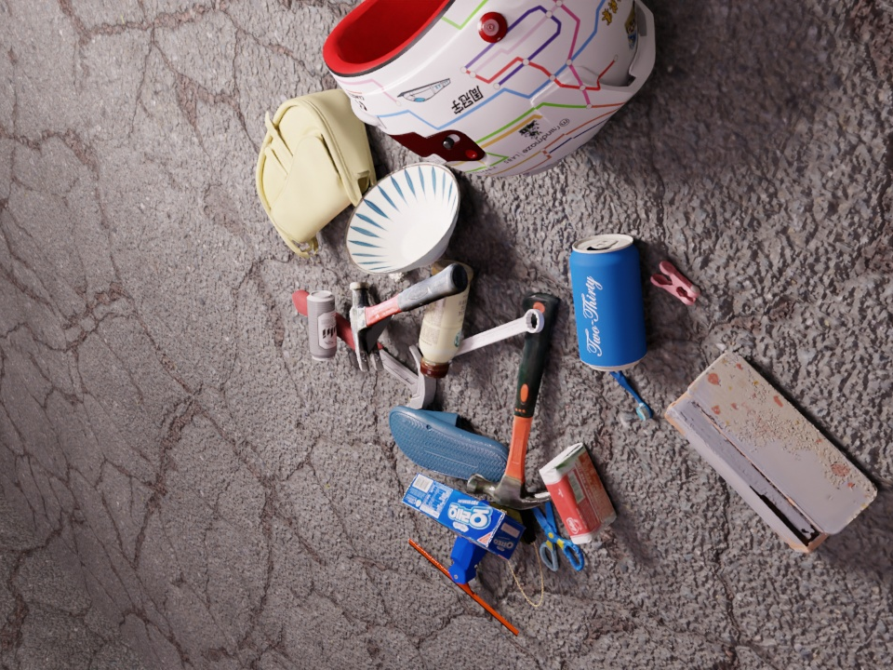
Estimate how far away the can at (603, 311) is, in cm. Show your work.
Edges: (603, 234), (615, 371)
True size ≈ 15.9 cm
Size in the image = √((615 − 603)² + (371 − 234)²) = 138 px
Focal length ≈ 850 px
Distance from the camera = focal length × true size ÷ size in the image = 850 × 15.9 ÷ 138 = 97.9 cm
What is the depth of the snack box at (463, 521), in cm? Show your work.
Edges: (407, 488), (518, 543)
True size ≈ 18.6 cm
Size in the image = √((518 − 407)² + (543 − 488)²) = 124 px
Distance from the camera = focal length × true size ÷ size in the image = 850 × 18.6 ÷ 124 = 127.5 cm
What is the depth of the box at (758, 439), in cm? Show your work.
Edges: (695, 378), (845, 527)
True size ≈ 23.5 cm
Size in the image = √((845 − 695)² + (527 − 378)²) = 211 px
Distance from the camera = focal length × true size ÷ size in the image = 850 × 23.5 ÷ 211 = 94.7 cm
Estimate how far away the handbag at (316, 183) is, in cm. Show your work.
Edges: (311, 93), (311, 255)
True size ≈ 23.6 cm
Size in the image = 255 − 93 = 162 px
Distance from the camera = focal length × true size ÷ size in the image = 850 × 23.6 ÷ 162 = 123.8 cm
